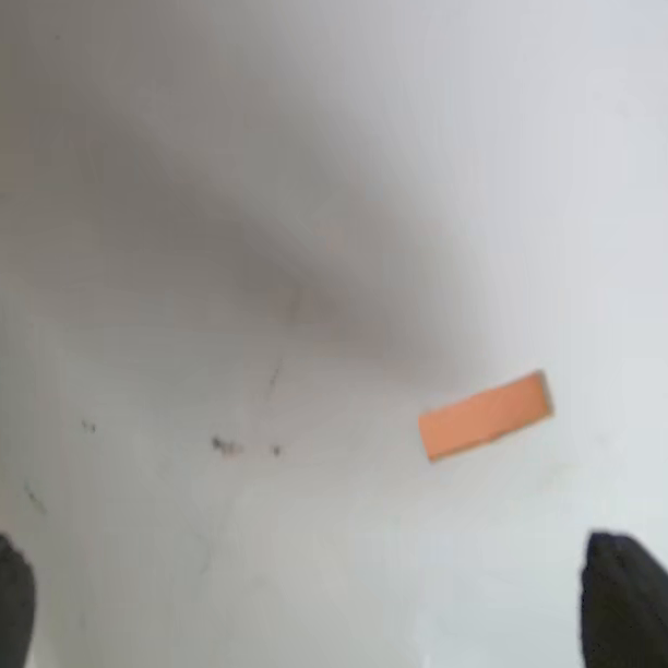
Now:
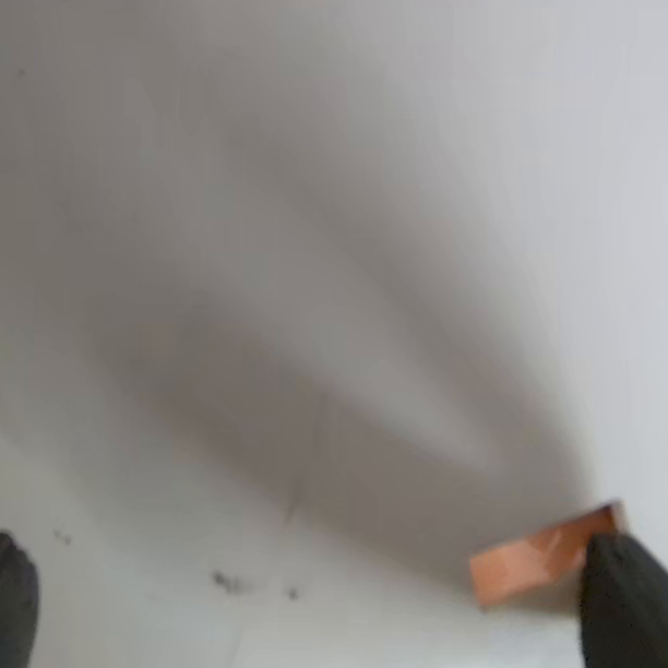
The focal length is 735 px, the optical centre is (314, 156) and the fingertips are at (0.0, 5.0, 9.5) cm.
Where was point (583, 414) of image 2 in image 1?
[508, 311]
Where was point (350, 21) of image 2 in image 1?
out of view
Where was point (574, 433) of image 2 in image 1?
[501, 324]
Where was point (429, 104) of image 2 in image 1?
[374, 50]
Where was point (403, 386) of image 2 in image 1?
[358, 274]
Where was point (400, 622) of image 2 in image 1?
[364, 475]
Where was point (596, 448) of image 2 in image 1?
[520, 336]
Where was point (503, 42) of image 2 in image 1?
[432, 2]
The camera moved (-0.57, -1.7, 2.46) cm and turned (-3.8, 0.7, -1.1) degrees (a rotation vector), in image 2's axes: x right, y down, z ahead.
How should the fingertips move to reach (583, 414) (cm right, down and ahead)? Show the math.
In image 1: (508, 311)
Lens distortion: small
Without the rotation = (508, 311) rotated by (3.8, -0.7, 1.1) degrees = (494, 264)
Disparity in y = 264 - 414 = -150 px
Pixels from centre = 264 - 156 = 108 px
Depth = (focal length * move down - pixels from centre * move ahead) / disparity = (735 * (-1.7) - 108 * 2.46) / (-150) = (-1249.5 - 265.68) / (-150) = -1515.18 / (-150) = 10.1 cm
Right of the camera: about 3.7 cm
Down from the camera: about 3.3 cm
Offset = (right, down, depth) - fingertips = (3.7, 3.3, 10.1) - (0.0, 5.0, 9.5) = (3.7, -1.7, 0.6) cm
Between the fingers? maybe
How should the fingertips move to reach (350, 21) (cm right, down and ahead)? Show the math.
In image 1: out of view, so can't triangulate
Depth: about 9.2 cm
Right of the camera = (x - centre x) * depth / focal length = (350 - 314) * 9.2 / 735 = 0.5 cm
Down from the camera = (y - centre y) * depth / focal length = (21 - 156) * 9.2 / 735 = -1.7 cm
Offset = (right, down, depth) - fingertips = (0.5, -1.7, 9.2) - (0.0, 5.0, 9.5) = (0.5, -6.7, -0.3) cm
Between the fingers? no
